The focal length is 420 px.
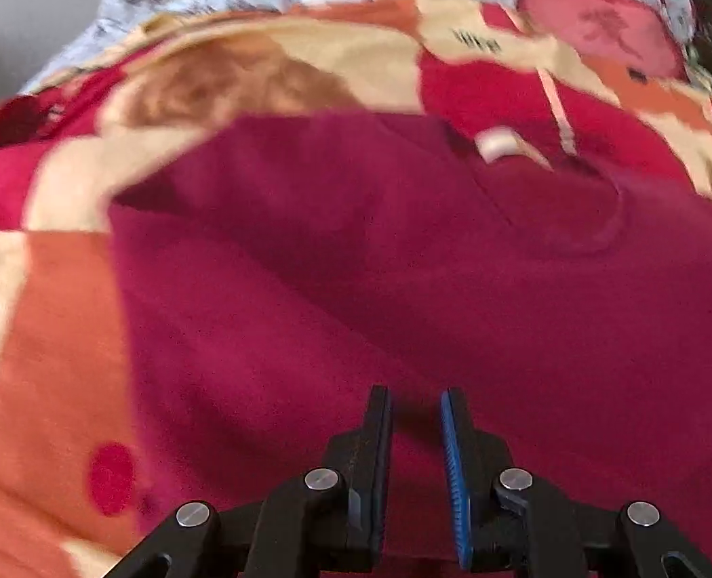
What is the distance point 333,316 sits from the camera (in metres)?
0.161

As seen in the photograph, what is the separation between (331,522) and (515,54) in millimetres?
445

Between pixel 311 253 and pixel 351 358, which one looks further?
pixel 311 253

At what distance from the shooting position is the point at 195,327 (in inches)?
5.81

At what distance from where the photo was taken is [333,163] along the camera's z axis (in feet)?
0.606

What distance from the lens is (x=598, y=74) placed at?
0.415 meters

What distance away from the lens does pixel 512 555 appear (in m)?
0.061

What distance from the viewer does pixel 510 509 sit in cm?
6.9

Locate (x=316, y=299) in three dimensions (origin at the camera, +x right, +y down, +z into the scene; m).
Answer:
(-0.016, 0.004, 0.163)

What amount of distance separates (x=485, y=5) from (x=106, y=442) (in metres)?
0.547

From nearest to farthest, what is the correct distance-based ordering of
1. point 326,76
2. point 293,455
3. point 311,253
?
point 293,455 < point 311,253 < point 326,76

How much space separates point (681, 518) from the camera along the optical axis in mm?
121

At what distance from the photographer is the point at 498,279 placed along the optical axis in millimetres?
172

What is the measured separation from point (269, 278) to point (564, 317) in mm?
123

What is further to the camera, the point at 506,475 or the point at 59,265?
the point at 59,265

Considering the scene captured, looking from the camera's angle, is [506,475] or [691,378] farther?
[691,378]

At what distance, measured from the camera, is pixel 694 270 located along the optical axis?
172 mm

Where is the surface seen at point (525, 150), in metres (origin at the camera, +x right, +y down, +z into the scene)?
(0.098, -0.083, 0.224)

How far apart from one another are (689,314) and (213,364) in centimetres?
21.9

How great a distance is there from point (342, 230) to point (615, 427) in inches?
5.57

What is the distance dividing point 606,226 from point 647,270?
0.031 metres

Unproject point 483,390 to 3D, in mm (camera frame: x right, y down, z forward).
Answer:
(48, 39, 150)

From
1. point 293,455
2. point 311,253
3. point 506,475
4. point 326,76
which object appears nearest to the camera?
point 506,475
